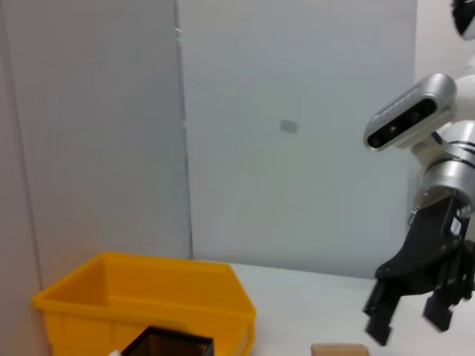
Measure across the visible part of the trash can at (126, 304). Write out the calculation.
Actual size ≈ 25.3 cm
Edges: (32, 304), (252, 304)
Apparent size = 252 - 32 = 220 px
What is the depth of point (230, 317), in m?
0.568
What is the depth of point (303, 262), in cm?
85.9
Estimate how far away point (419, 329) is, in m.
0.631
